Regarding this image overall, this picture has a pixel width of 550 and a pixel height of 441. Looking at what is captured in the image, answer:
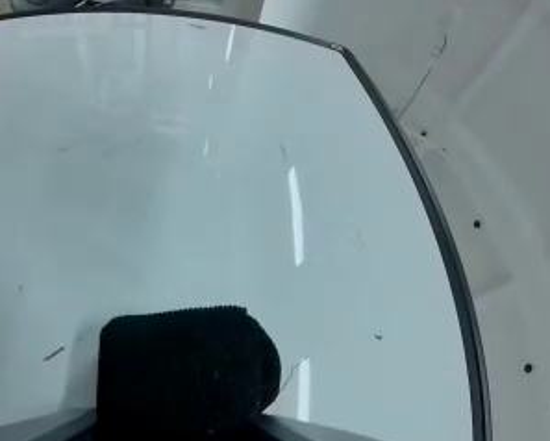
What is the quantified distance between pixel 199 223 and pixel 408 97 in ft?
11.227

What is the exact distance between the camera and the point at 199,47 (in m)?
0.278

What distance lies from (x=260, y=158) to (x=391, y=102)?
3386 mm

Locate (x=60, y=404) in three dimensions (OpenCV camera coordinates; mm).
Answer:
(-85, 76, 75)

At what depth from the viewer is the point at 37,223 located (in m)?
0.115

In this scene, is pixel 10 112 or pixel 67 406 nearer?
pixel 67 406

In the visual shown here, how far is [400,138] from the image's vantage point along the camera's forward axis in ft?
1.007

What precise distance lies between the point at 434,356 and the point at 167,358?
0.169 metres

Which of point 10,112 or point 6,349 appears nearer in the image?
point 6,349

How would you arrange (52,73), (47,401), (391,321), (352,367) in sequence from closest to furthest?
(47,401), (352,367), (391,321), (52,73)

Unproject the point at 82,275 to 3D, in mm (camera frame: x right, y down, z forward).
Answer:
(-91, 24, 111)

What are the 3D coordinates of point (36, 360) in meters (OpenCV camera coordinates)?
(-0.100, 0.059, 0.080)

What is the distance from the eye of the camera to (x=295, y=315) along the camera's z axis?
144 mm

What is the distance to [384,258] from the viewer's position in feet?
0.637

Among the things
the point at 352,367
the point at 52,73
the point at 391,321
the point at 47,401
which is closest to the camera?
the point at 47,401

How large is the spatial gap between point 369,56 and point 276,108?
3.423 metres

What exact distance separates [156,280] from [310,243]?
9.4 centimetres

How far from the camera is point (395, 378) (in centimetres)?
14.8

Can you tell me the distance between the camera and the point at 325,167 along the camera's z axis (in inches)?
8.77

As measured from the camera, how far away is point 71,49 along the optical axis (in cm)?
21.9

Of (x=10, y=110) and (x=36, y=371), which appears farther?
(x=10, y=110)

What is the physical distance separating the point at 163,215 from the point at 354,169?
0.158 metres

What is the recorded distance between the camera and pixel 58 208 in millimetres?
124
